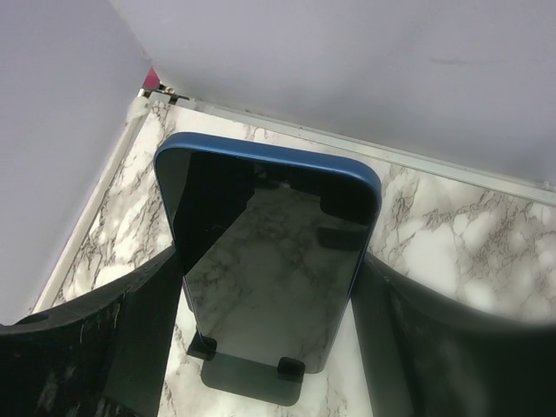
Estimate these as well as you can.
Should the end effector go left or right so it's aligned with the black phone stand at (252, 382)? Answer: left
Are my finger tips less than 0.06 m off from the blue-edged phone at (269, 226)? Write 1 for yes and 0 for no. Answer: 1
